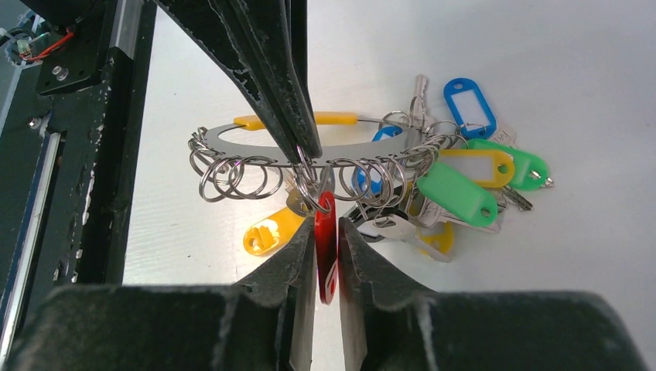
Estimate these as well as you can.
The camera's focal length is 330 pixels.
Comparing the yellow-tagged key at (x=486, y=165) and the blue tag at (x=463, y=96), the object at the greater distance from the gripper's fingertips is the blue tag.
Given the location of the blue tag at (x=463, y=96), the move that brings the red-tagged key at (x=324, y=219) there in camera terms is 3.5 inches right, 2.8 inches up and 3.8 inches forward.
